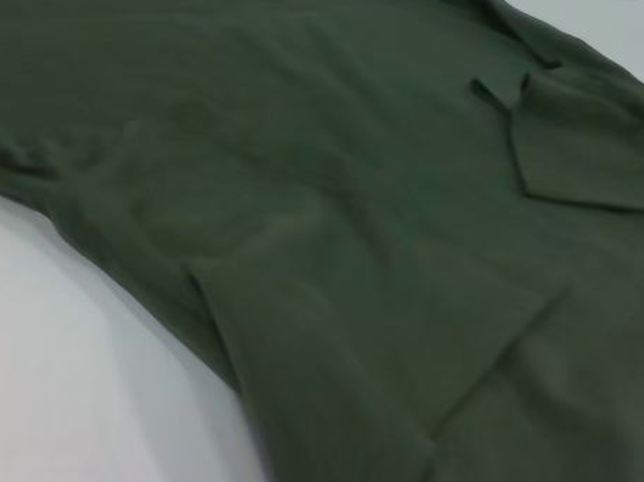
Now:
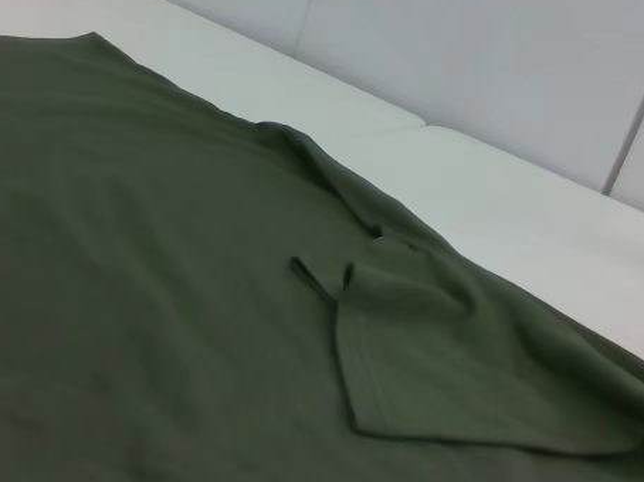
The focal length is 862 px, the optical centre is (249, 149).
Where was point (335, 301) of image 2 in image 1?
[511, 111]
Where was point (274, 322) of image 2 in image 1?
[453, 120]
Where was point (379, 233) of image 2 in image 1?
[558, 65]
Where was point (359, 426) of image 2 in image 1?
[529, 190]
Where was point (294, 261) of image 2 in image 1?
[474, 82]
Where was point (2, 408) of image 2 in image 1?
[229, 149]
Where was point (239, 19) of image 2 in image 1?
out of view
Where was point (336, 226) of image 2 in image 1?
[516, 61]
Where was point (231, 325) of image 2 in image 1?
[415, 119]
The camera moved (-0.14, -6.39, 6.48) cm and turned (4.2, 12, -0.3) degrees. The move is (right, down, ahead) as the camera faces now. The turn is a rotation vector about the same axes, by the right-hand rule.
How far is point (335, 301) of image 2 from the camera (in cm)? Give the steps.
Match in image 1: (511, 111)
Lens distortion: small
Without the rotation = (511, 111) rotated by (-4.2, -12, 0.3) degrees = (323, 176)
Shift in y = 176 - 301 = -125 px
Pixels from centre = 176 - 149 = 27 px
Depth = (focal length * move down - pixels from centre * move ahead) / shift = (862 * (-6.39) - 27 * 6.48) / (-125) = (-5508.18 - 174.96) / (-125) = -5683.14 / (-125) = 45.5 cm
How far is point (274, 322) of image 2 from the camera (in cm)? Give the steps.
Match in image 1: (453, 120)
Lens distortion: small
Without the rotation = (453, 120) rotated by (-4.2, -12, 0.3) degrees = (269, 184)
Shift in y = 184 - 322 = -138 px
Pixels from centre = 184 - 149 = 35 px
Depth = (focal length * move down - pixels from centre * move ahead) / shift = (862 * (-6.39) - 35 * 6.48) / (-138) = (-5508.18 - 226.8) / (-138) = -5734.98 / (-138) = 41.6 cm
